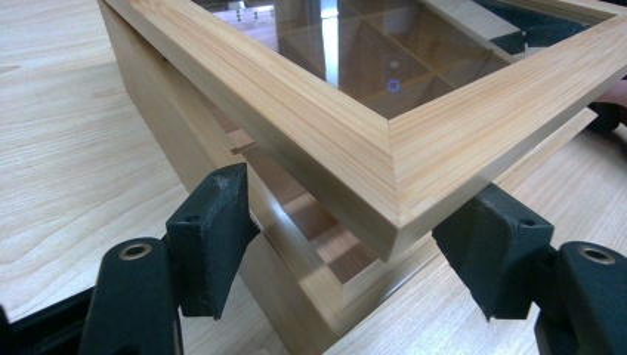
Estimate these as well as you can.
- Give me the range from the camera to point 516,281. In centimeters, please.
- 7.0 cm
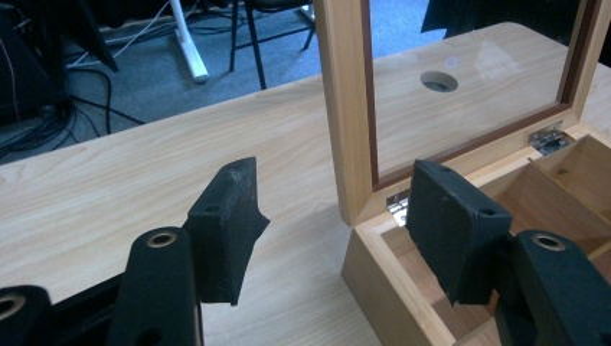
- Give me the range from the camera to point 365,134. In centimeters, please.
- 17.2 cm
